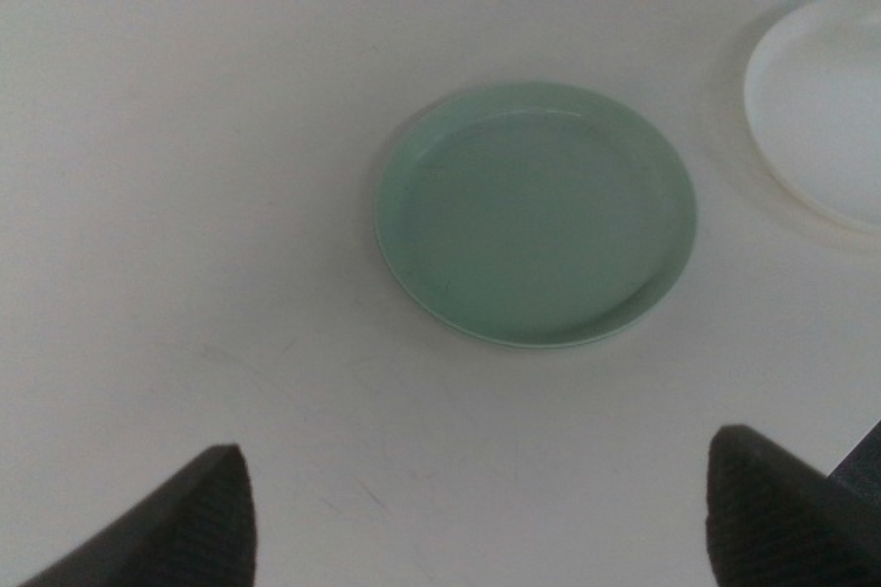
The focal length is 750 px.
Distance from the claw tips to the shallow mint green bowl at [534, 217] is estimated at 35.2 cm.
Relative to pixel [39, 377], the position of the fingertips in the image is lower.
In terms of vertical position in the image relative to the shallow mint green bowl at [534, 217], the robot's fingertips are further down.
